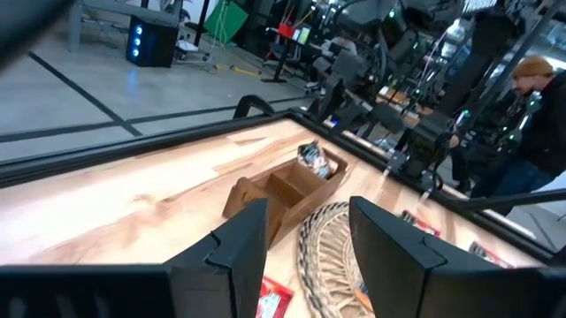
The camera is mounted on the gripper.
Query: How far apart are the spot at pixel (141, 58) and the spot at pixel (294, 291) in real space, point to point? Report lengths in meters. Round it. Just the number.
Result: 3.5
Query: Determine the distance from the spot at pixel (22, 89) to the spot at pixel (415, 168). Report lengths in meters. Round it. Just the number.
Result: 2.5
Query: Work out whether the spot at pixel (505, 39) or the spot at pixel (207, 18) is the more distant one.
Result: spot at pixel (207, 18)
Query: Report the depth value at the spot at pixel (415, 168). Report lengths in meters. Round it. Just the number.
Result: 0.7
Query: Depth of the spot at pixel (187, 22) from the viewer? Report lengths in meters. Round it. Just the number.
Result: 4.3
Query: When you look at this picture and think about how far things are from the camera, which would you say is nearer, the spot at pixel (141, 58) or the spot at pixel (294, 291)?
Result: spot at pixel (294, 291)
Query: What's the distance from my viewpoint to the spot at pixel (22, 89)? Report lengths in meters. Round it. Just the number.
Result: 1.9
